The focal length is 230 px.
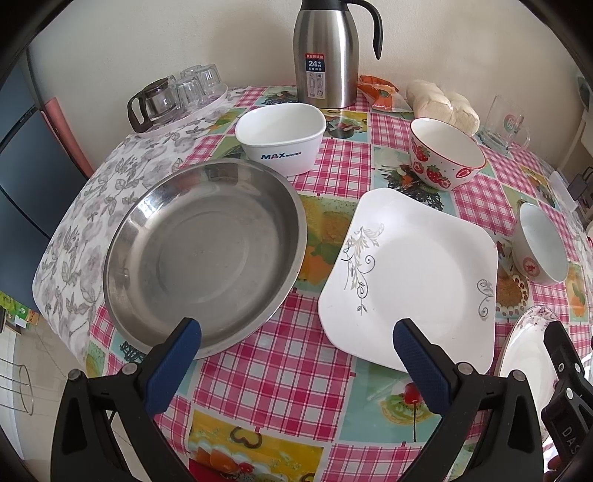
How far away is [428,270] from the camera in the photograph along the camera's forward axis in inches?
7.68

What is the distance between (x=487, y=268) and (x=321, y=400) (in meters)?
0.203

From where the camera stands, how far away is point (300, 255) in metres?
0.183

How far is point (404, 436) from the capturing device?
0.412 feet

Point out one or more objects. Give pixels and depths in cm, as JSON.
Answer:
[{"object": "steel plate", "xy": [203, 256], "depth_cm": 22.8}, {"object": "white square plate", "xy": [411, 278], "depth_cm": 19.3}, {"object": "white square bowl", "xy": [281, 136], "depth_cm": 30.5}]

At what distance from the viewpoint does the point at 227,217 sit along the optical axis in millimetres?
251

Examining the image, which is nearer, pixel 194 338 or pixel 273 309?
pixel 194 338

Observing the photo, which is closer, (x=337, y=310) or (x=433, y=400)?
(x=433, y=400)

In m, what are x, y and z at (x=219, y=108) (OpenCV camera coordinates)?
(-0.175, -0.336, 0.422)

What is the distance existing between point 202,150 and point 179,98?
21.3 centimetres

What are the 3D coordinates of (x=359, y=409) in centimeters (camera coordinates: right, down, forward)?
(5.0, 12.1, 14.4)

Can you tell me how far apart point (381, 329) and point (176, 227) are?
9.82 inches

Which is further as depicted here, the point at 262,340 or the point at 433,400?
the point at 262,340

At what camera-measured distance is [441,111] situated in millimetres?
293

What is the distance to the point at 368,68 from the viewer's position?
1.276 feet

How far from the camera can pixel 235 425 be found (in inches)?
5.60

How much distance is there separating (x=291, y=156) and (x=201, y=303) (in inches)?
7.17

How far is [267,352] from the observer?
0.175m
